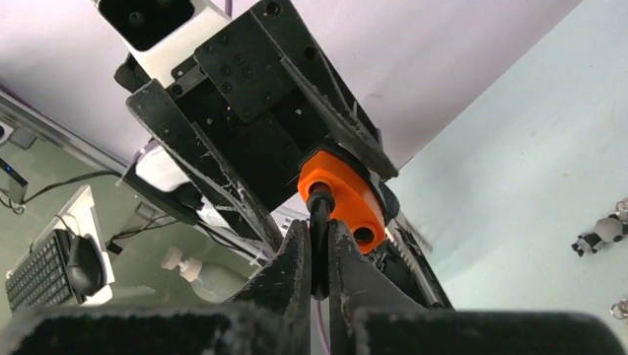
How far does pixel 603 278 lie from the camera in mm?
429

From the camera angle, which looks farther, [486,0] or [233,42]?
[486,0]

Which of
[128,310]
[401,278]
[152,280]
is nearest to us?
[128,310]

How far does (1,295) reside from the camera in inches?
37.38

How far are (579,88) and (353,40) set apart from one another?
1.200 ft

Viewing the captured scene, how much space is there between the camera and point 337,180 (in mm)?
166

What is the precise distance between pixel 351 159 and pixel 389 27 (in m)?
0.617

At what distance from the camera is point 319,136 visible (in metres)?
0.263

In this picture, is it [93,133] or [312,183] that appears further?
[93,133]

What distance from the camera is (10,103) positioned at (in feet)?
2.272

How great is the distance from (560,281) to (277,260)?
0.467 metres

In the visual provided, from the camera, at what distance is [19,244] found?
897mm

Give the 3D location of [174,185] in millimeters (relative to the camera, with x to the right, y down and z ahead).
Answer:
(-181, 11, 553)

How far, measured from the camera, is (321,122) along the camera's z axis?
26.1 cm

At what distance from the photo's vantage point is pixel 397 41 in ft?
2.505

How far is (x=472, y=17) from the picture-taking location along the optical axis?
0.759m

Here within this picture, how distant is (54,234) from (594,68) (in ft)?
3.007

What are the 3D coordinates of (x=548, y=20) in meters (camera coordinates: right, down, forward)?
(0.441, -0.296, 0.781)

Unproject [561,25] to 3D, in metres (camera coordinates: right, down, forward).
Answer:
(0.422, -0.260, 0.708)

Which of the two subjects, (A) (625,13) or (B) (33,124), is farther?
(B) (33,124)

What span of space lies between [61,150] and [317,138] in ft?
2.180

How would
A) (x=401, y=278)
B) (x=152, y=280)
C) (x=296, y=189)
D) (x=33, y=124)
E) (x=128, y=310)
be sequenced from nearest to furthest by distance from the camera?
(x=128, y=310), (x=296, y=189), (x=401, y=278), (x=33, y=124), (x=152, y=280)

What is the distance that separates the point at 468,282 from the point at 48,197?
766 millimetres
